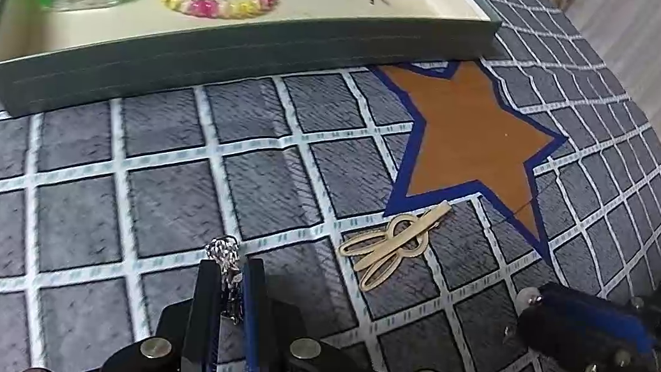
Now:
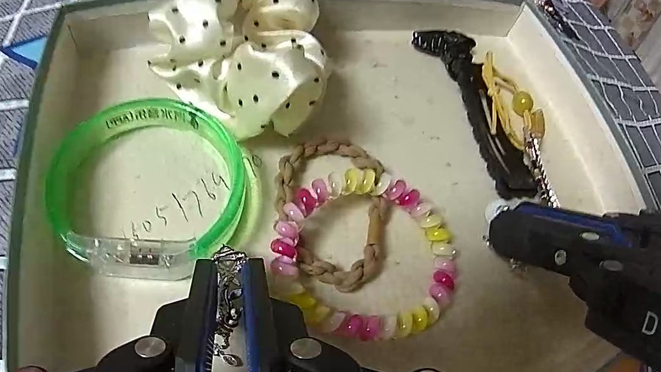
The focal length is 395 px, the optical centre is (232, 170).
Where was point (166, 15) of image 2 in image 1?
out of view
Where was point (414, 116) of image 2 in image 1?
out of view
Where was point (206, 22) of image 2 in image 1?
out of view
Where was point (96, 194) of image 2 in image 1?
out of view
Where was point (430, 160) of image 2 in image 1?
out of view
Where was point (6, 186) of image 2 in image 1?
out of view
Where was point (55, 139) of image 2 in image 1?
out of view
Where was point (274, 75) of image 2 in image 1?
out of view
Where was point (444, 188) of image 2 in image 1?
out of view
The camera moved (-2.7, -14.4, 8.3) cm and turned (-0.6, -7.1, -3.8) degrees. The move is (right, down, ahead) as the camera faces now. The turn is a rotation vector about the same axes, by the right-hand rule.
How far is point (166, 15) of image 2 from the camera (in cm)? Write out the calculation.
Same point in image 1: out of view, so can't triangulate
Depth by eye ~ 14.3 cm
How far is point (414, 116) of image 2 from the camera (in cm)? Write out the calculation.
Same point in image 1: out of view, so can't triangulate
Depth by eye ~ 17.4 cm
